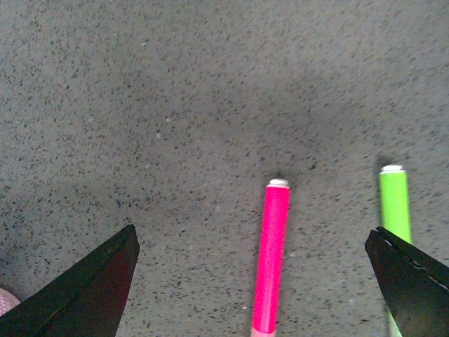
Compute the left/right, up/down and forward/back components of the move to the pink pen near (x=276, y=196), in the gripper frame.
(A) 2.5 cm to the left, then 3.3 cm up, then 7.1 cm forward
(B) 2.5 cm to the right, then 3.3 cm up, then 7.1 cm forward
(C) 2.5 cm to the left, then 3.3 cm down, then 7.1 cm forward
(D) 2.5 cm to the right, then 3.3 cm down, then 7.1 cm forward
(D) 2.5 cm to the right, then 3.3 cm down, then 7.1 cm forward

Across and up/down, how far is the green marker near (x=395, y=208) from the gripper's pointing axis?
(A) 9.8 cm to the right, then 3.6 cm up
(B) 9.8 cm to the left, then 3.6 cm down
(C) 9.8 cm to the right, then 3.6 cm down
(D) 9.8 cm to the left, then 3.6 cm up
(C) 9.8 cm to the right, then 3.6 cm down

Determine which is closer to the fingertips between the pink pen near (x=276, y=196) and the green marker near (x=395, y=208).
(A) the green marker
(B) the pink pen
(B) the pink pen

